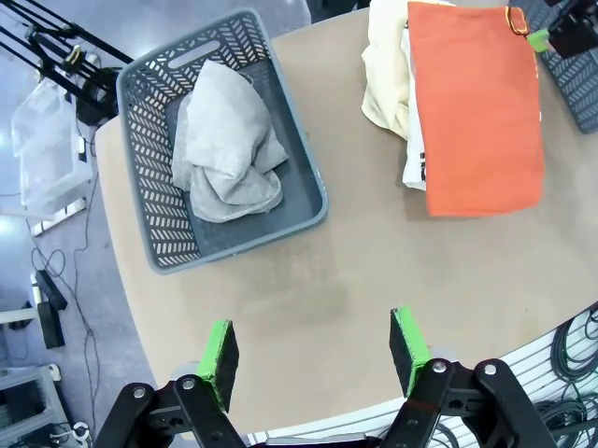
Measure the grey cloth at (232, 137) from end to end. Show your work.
True size ≈ 20.0 cm
Edges: (221, 221), (241, 75)
Size in the image = √((241 - 221)² + (221 - 75)²) = 147 px
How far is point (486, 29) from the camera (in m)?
0.34
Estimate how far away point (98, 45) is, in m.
1.07
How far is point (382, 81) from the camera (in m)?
0.42
